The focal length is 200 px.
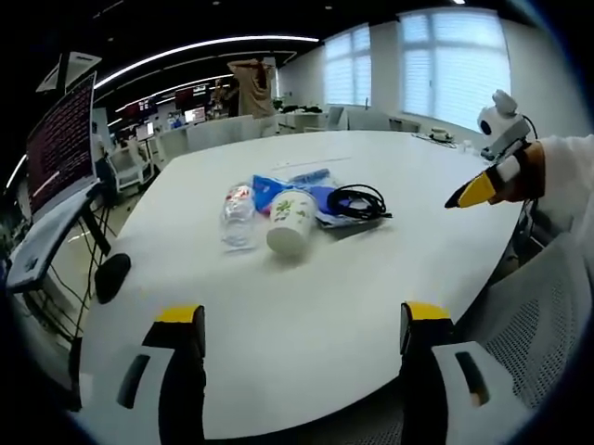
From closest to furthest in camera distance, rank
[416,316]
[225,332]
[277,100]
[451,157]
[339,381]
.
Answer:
1. [416,316]
2. [339,381]
3. [225,332]
4. [451,157]
5. [277,100]

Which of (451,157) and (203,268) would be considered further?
(451,157)

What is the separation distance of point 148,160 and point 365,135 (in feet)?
8.296

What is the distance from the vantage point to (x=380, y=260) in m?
0.256

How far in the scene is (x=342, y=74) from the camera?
3149 millimetres

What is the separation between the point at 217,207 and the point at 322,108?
15.402 ft

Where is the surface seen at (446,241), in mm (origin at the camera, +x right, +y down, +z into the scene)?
(256, 37, 278)

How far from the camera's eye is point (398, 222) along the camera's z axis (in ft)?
1.090

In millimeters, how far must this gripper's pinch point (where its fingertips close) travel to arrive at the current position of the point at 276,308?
95

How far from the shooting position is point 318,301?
0.684ft

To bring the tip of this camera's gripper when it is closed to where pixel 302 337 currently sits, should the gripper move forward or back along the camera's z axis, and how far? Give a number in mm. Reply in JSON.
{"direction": "forward", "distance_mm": 47}

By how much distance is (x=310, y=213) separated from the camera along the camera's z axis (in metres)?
0.272

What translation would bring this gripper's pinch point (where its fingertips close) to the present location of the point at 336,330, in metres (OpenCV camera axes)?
(0.037, 0.062, 0.052)

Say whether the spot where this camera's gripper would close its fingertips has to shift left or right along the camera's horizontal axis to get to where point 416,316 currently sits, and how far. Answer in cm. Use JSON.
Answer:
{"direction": "right", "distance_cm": 5.6}

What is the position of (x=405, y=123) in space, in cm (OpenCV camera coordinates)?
(129.1, -122.3, 200.5)

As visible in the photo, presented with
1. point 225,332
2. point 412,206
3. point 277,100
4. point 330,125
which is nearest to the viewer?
point 225,332

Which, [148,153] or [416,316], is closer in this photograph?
[416,316]

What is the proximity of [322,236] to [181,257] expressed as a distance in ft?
0.759

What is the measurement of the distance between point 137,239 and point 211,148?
2.646 ft

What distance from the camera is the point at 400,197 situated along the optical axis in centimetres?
41.1

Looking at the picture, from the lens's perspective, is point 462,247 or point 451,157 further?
point 451,157

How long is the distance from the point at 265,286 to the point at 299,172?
1.264ft

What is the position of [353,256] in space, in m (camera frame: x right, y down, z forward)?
(0.072, 0.050, 0.268)

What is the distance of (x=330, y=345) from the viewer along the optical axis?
163mm

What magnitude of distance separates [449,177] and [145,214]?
3.125 feet

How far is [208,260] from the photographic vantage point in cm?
26.7

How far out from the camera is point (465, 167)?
0.681 m
